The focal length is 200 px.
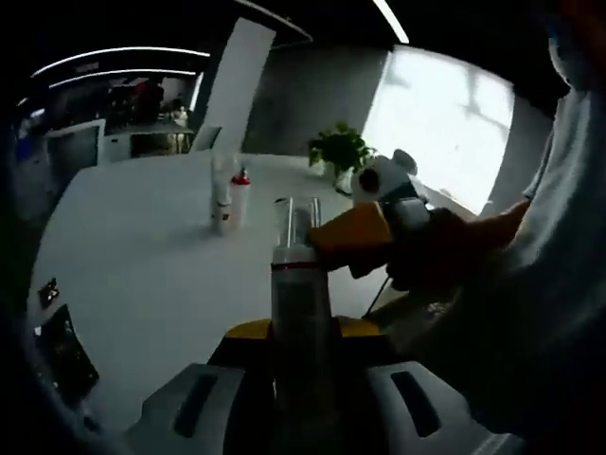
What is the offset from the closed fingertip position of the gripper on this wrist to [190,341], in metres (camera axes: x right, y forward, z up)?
(-0.155, 0.084, -0.105)

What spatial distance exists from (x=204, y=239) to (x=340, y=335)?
1.319ft

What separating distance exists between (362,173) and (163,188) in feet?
2.132

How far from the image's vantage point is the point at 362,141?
1049mm

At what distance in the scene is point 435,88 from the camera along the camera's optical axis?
1634 millimetres

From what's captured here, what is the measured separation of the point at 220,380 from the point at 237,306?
0.860 ft

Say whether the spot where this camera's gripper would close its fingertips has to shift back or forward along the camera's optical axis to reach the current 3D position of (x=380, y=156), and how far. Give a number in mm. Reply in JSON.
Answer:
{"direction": "forward", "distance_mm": 68}

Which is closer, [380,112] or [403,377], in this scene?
[403,377]

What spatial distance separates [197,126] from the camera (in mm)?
2390

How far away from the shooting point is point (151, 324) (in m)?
0.199

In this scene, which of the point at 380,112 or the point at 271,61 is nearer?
the point at 380,112

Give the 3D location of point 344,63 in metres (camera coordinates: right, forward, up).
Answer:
(0.546, 2.169, 2.377)

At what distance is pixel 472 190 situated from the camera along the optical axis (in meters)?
1.651

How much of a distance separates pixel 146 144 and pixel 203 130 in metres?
2.928

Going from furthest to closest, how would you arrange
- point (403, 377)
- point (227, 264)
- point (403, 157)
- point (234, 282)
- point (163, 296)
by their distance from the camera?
point (227, 264) > point (234, 282) > point (163, 296) > point (403, 157) > point (403, 377)

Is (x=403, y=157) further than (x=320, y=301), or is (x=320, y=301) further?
(x=403, y=157)

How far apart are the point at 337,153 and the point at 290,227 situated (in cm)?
103.9

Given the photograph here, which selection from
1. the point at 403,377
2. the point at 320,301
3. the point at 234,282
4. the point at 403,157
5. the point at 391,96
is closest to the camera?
the point at 403,377

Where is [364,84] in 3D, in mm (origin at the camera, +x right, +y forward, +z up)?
(773, 2128, 1919)

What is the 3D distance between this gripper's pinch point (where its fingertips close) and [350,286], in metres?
0.303

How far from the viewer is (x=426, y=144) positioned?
191.5cm

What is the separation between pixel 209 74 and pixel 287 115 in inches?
57.33

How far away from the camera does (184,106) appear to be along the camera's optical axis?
13.956 ft

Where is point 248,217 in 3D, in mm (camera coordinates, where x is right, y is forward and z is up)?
(-161, 541, 28)

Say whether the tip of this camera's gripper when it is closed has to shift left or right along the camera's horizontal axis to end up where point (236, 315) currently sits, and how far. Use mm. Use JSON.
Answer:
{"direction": "left", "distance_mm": 105}

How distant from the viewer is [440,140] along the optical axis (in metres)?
1.790

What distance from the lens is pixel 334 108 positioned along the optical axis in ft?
8.062
